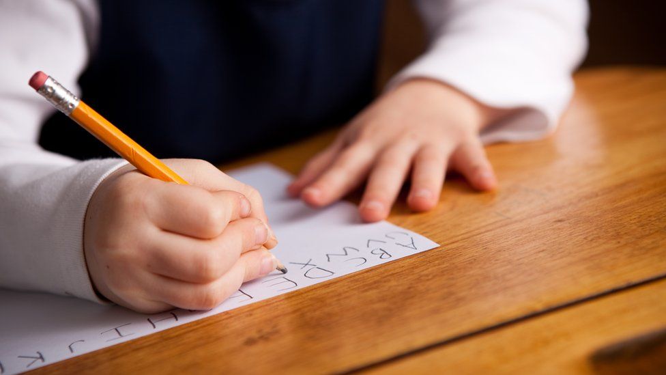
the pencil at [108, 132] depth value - 364 mm
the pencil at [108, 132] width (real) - 7 mm
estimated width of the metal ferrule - 7 mm
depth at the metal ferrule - 346 mm
